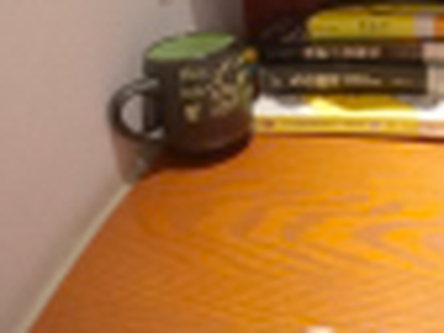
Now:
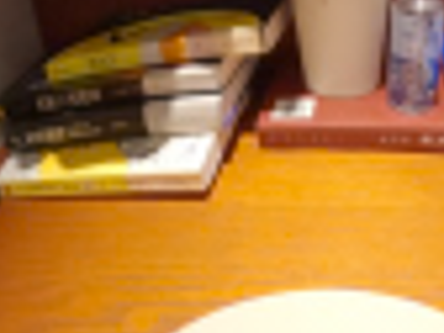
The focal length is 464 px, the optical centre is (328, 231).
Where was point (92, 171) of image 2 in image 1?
[377, 114]
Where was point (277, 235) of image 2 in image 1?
out of view
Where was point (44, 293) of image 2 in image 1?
[366, 204]
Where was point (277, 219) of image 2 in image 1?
out of view
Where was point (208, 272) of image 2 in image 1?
out of view
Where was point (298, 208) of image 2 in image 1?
out of view
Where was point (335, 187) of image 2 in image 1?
out of view
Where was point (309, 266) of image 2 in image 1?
out of view
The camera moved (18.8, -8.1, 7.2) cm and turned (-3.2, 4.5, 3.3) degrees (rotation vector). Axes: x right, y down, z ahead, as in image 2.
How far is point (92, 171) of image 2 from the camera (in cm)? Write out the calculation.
Same point in image 1: (377, 114)
Lens distortion: too large to triangulate
Estimated depth ~ 32.1 cm
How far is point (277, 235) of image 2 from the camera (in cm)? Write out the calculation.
Same point in image 1: out of view, so can't triangulate
Estimated depth ~ 29.7 cm
